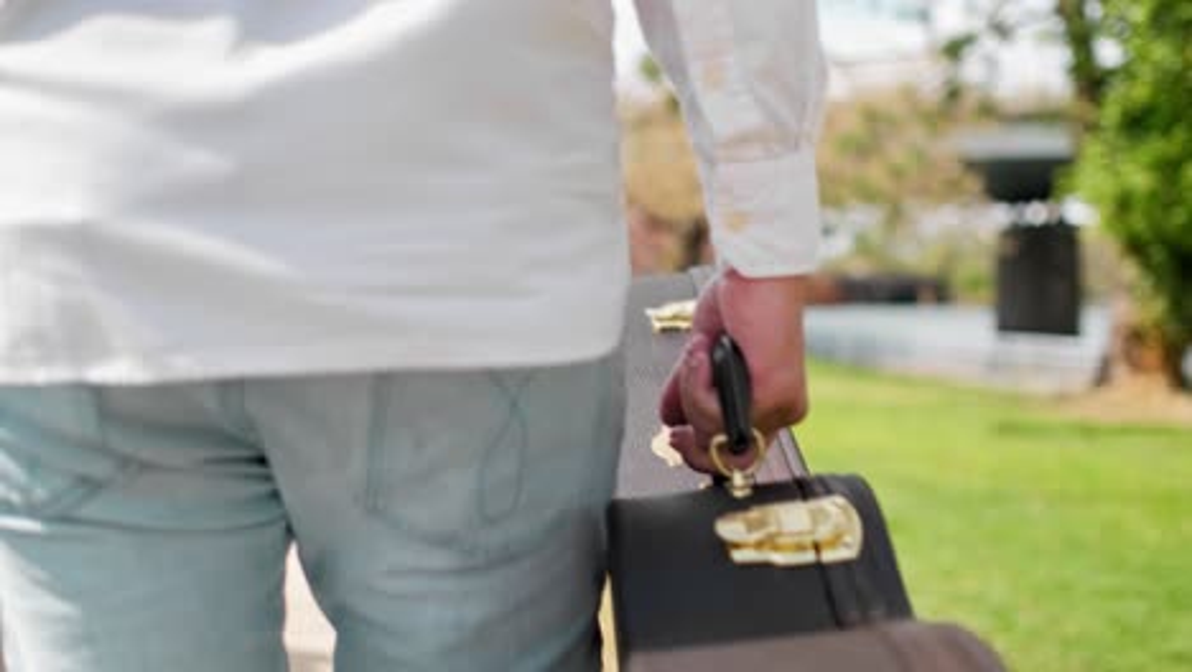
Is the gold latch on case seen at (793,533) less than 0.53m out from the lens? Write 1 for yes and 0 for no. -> 0
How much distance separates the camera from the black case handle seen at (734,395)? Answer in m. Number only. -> 1.20
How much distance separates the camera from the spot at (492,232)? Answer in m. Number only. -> 1.14
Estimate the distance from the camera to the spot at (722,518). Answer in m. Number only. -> 1.24
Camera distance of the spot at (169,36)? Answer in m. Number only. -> 1.12
